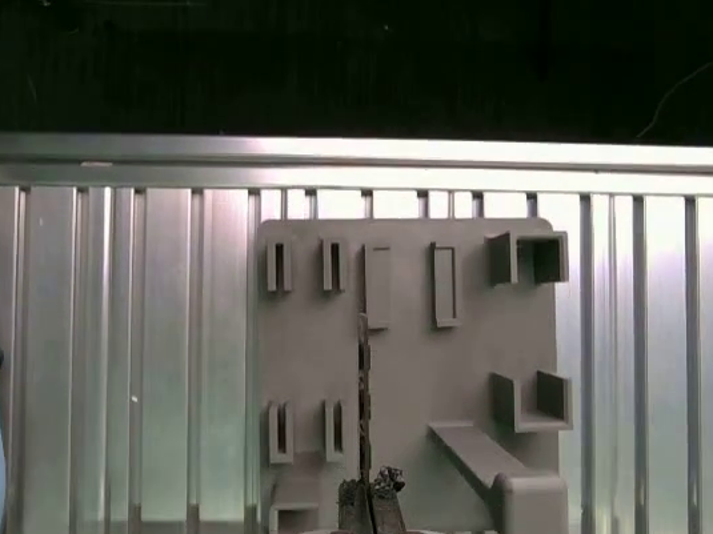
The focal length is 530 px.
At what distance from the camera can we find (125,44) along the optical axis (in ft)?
3.704

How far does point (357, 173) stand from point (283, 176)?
0.052 metres

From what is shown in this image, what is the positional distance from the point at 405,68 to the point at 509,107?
0.249m

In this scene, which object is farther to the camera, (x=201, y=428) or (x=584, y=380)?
(x=584, y=380)

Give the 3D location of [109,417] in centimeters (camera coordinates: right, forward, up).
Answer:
(-16.9, 35.0, -10.3)

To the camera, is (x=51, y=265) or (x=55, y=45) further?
(x=55, y=45)

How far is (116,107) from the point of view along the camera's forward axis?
3.679ft

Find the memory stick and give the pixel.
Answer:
(364, 382)

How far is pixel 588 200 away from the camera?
1.284 feet

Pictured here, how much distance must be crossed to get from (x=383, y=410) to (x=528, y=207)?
179mm

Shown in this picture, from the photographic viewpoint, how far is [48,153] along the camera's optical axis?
1.168 ft

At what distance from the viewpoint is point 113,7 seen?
3.713ft

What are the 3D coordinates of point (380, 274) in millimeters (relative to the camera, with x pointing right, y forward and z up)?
(16, 357, -5)

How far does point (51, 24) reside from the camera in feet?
3.665

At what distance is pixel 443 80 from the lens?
1.195 m

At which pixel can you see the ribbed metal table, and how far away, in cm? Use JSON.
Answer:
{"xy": [108, 356], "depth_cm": 35.2}

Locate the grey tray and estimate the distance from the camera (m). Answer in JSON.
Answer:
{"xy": [441, 396], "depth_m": 0.364}

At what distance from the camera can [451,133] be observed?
1191 millimetres

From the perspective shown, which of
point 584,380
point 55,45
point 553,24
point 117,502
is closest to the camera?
point 117,502

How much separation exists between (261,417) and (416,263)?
15.0 centimetres
